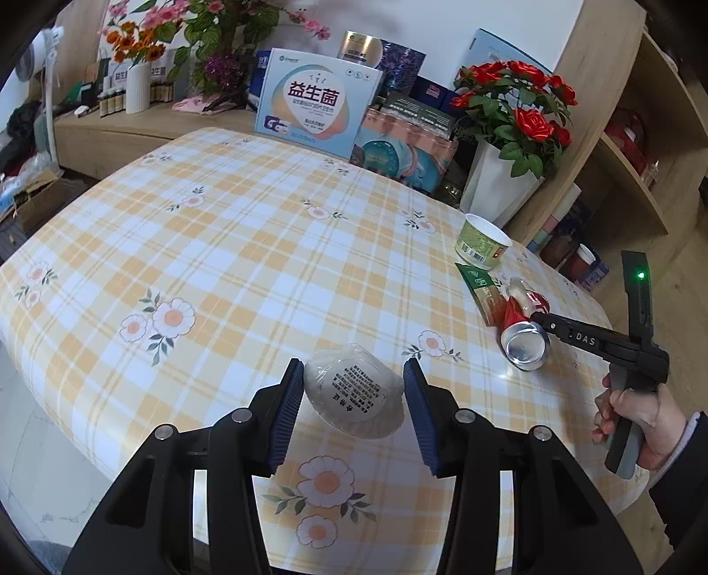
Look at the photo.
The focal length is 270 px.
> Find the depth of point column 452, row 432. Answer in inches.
2.7 inches
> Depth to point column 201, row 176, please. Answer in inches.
13.1 inches
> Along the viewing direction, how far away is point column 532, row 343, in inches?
9.8 inches
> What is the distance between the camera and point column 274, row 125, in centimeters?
56.7 centimeters
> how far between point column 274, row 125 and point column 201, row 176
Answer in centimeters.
34.2 centimeters
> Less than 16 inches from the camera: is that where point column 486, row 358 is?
yes
